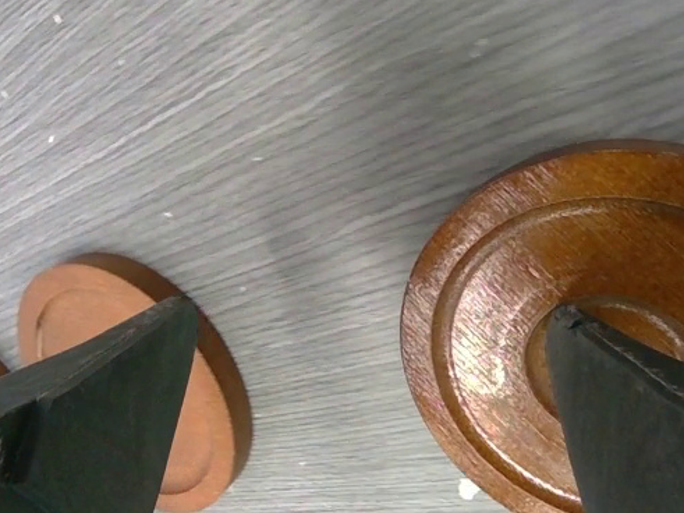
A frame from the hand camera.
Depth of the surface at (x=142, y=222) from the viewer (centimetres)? about 21.1 centimeters
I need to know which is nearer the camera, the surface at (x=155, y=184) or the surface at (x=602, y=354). the surface at (x=602, y=354)
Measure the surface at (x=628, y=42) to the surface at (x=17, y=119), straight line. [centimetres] about 20.3 centimeters
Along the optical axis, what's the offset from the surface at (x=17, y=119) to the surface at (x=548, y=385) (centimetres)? about -7.4 centimeters
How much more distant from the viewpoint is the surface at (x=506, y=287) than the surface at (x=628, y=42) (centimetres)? about 2.2 centimeters
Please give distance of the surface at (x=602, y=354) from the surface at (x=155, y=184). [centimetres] about 14.9 centimeters
